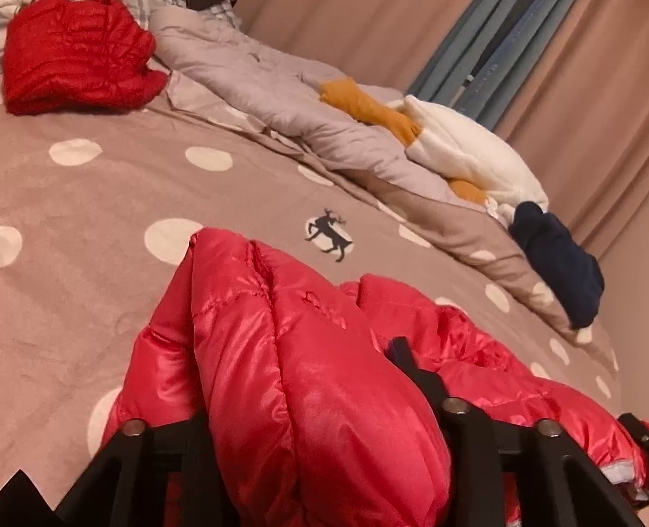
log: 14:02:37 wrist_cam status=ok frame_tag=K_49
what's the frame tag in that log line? it's K_49
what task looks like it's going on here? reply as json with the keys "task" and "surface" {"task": "handling or folding clothes", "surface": "bed"}
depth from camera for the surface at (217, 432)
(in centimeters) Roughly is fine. 7 centimetres
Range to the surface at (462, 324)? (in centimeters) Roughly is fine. 21 centimetres
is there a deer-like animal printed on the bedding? yes, there's a dark deer-like figure inside one of the pale spots.
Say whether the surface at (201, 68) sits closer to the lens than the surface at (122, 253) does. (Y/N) N
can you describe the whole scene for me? a shiny red quilted garment is up close by black gripper parts, over a bed with beige-pink, pale-spotted bedding. another red quilted item sits at the upper left, and a white and mustard piece and a dark navy one lie along the far side. behind the bed are peachy-tan curtains with some blue-grey fabric hanging near them.
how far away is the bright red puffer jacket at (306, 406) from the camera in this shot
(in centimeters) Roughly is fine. 7 centimetres
